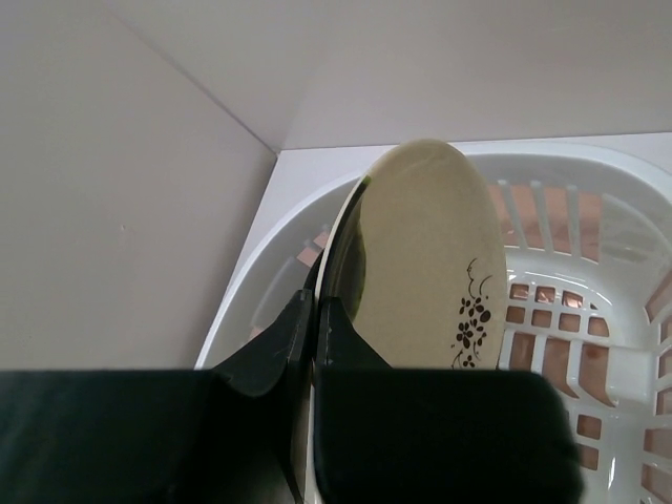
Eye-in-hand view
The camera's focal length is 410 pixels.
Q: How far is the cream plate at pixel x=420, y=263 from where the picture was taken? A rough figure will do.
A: It's about 20 centimeters away.
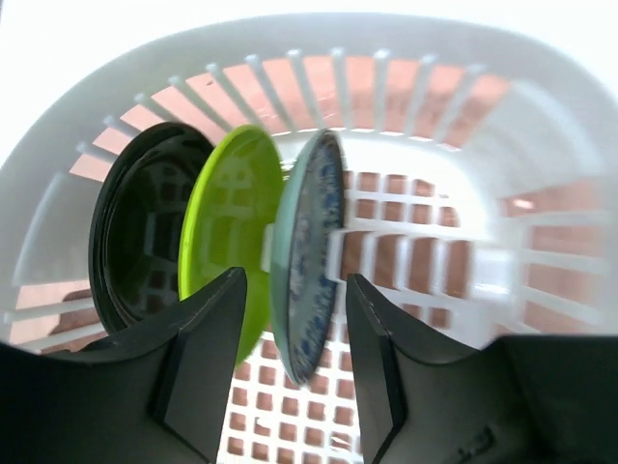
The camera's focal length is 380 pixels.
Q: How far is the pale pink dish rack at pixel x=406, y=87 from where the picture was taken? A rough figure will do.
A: It's about 21 centimeters away.
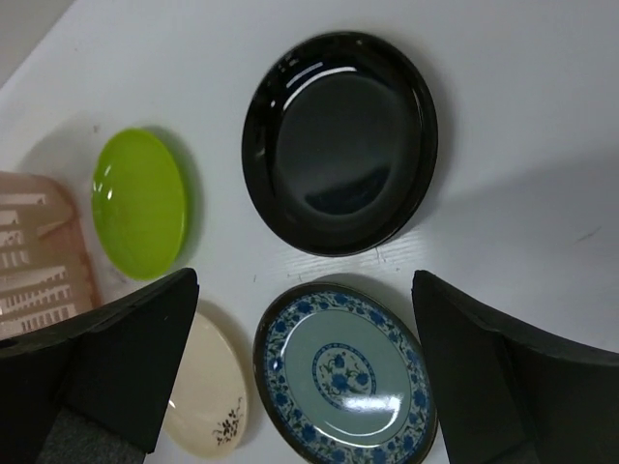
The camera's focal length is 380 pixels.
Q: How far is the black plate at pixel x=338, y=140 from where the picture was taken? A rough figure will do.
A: It's about 27 centimeters away.
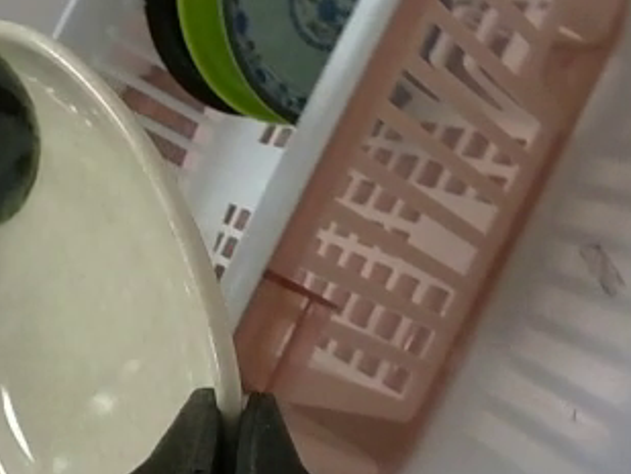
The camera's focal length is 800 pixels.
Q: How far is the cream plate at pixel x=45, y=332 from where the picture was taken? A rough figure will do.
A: It's about 19 centimeters away.
